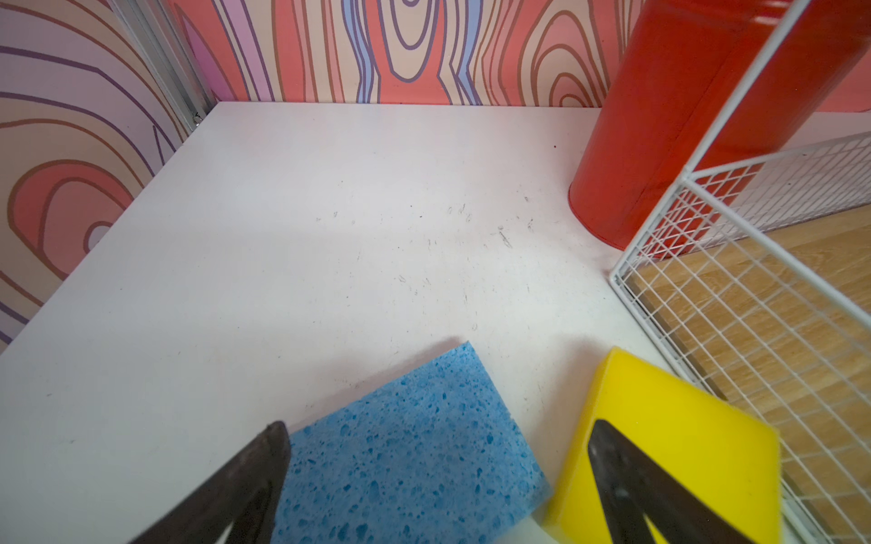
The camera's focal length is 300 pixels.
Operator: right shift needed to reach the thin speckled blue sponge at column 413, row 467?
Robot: no
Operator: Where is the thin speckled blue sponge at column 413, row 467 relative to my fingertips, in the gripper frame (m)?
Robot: left by 0.01, down by 0.05, forward by 0.02
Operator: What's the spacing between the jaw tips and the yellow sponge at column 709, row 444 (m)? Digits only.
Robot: 0.13
